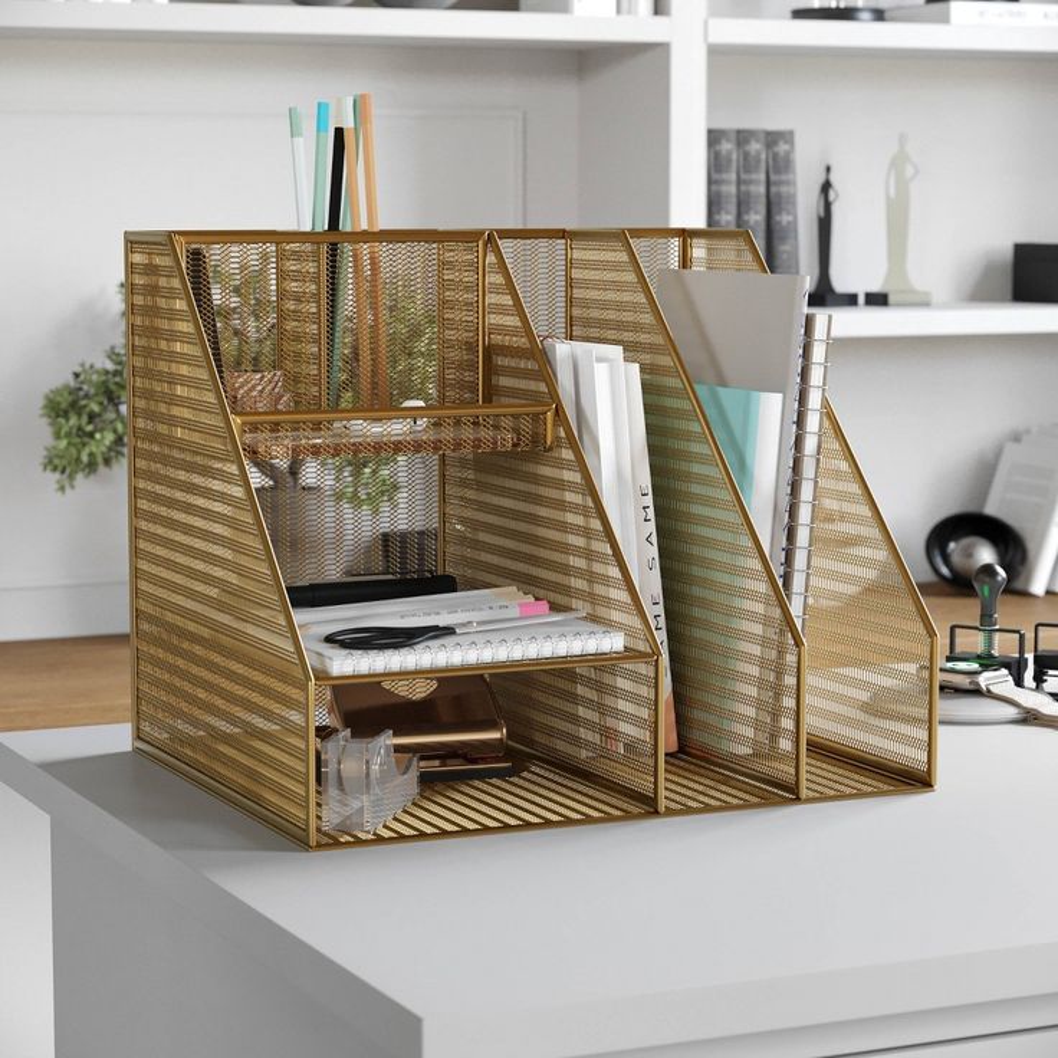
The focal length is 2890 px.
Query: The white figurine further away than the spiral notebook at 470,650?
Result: yes
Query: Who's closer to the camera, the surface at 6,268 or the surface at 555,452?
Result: surface at 555,452
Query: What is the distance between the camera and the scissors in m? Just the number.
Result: 1.53
